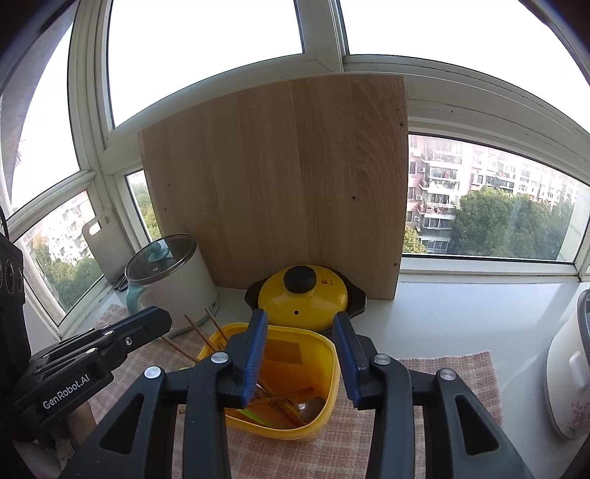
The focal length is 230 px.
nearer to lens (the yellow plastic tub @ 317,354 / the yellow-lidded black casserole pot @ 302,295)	the yellow plastic tub
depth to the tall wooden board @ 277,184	374 millimeters
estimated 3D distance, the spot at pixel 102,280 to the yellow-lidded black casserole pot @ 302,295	730 millimeters
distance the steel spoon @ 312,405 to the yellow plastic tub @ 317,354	60 millimeters
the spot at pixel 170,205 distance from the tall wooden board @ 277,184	266 millimeters
